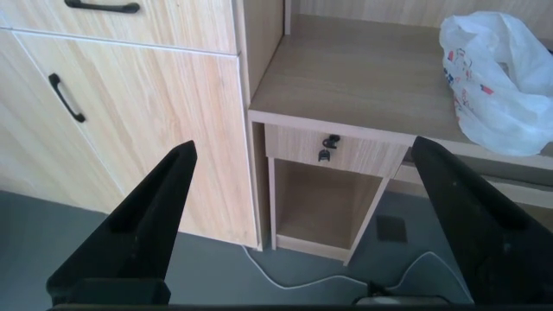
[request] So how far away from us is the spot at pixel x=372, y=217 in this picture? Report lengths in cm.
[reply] 114.3 centimeters from the camera.
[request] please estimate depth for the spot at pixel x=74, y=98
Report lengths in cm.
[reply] 61.2 centimeters, roughly.
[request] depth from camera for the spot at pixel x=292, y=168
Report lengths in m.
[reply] I'd estimate 1.139 meters.
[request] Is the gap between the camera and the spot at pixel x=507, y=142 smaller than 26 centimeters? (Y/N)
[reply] N
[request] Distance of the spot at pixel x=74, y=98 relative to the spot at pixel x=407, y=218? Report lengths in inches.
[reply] I get 45.9 inches.
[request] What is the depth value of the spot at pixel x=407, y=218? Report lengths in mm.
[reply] 1137 millimeters, roughly.
